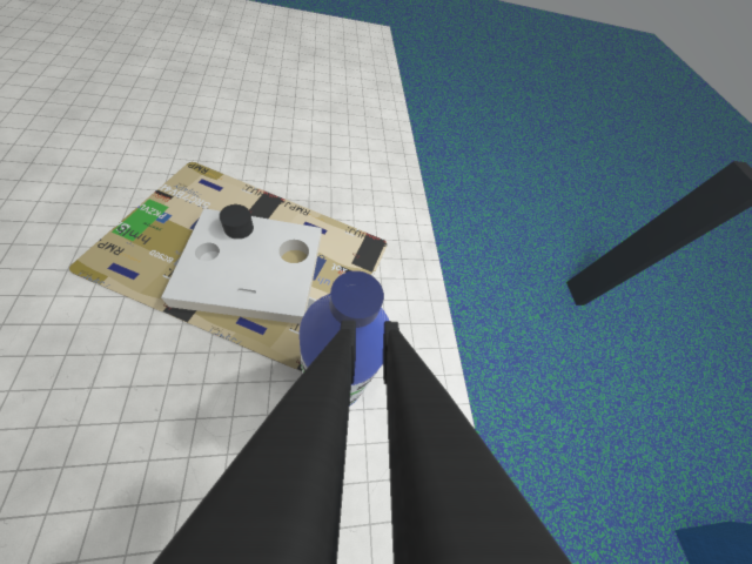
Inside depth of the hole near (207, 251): 18 millimeters
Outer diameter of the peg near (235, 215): 34 millimeters
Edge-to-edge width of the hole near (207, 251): 26 millimeters
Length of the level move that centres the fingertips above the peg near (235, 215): 243 millimeters
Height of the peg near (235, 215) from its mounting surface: 24 millimeters
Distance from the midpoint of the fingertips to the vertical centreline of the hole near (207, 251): 229 millimeters
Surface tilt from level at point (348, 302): 0°
